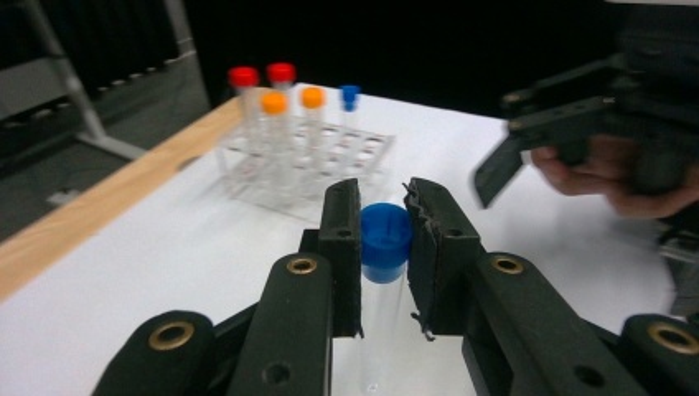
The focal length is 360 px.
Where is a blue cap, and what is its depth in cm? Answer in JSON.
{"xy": [386, 231], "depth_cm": 9.6}
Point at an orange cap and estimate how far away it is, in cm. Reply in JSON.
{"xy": [312, 94], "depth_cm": 30.3}
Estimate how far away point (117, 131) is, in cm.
171.6
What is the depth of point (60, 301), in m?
0.285
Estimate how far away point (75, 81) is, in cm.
141.4
